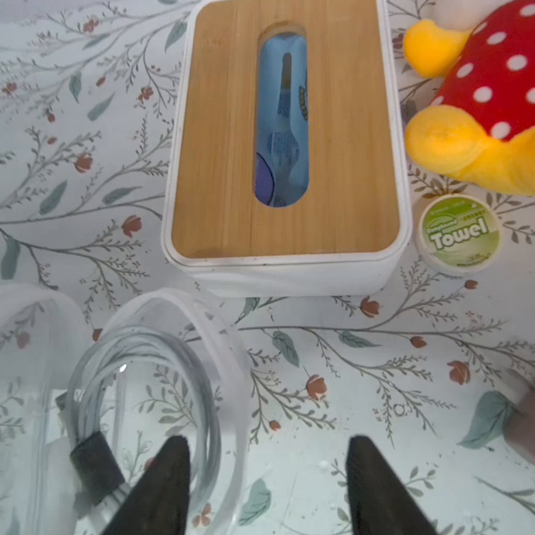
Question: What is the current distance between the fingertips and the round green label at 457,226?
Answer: That's about 17.4 cm.

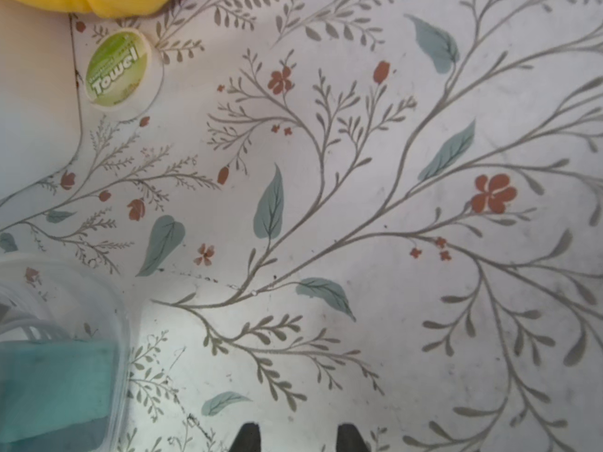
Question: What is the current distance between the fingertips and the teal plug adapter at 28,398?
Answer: That's about 11.2 cm.

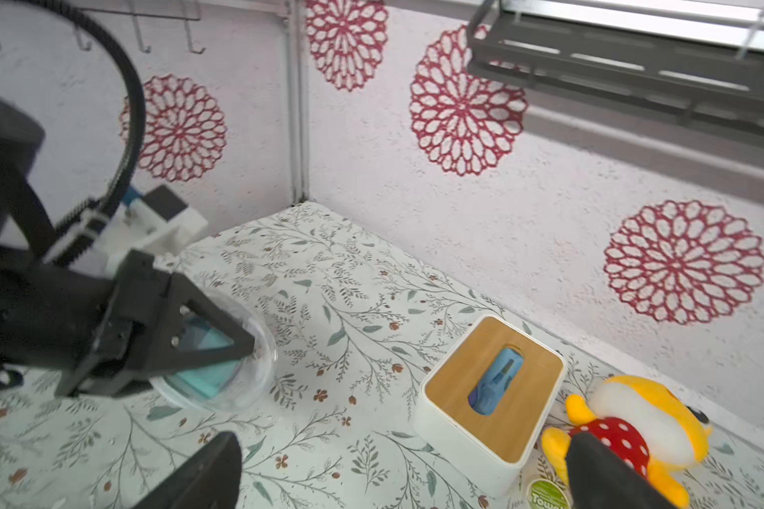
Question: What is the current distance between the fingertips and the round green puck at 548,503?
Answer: That's about 34.2 cm.

